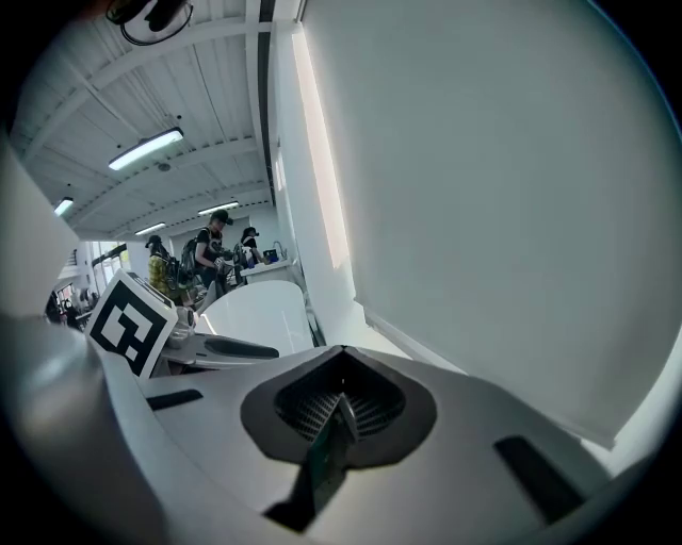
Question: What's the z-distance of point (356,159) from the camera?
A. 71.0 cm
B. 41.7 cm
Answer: B

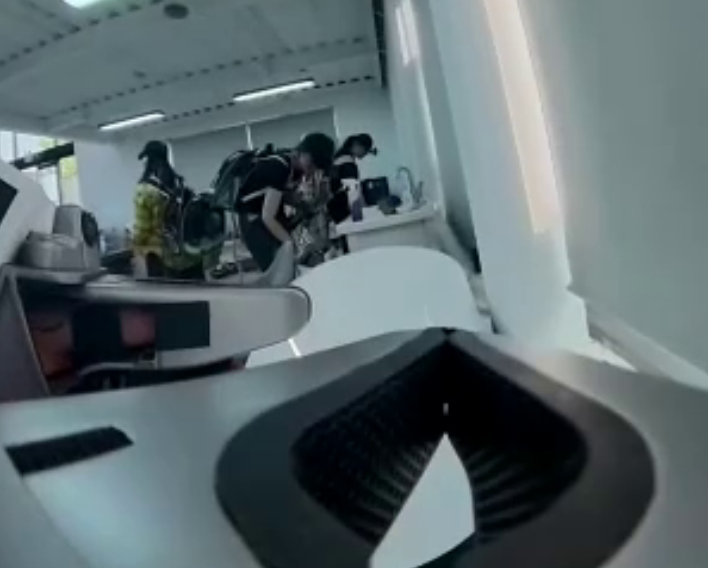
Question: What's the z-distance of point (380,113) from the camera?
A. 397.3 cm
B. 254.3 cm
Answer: A

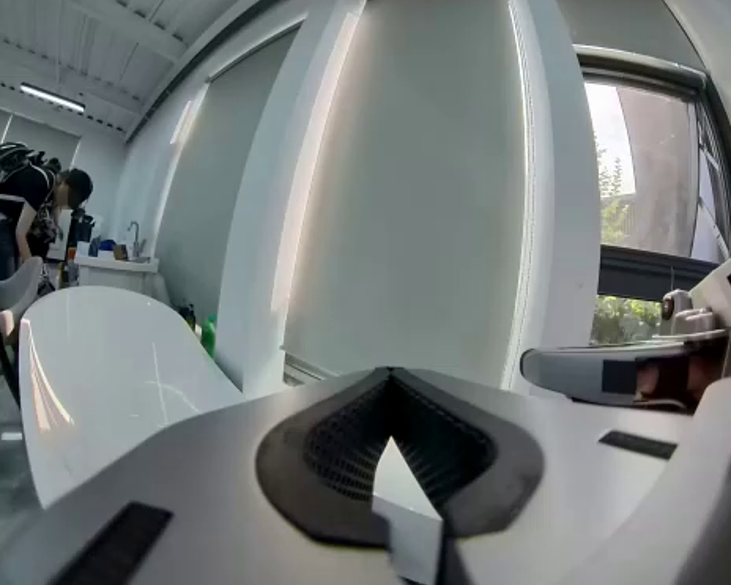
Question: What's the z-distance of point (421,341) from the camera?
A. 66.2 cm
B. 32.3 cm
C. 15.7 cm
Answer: A

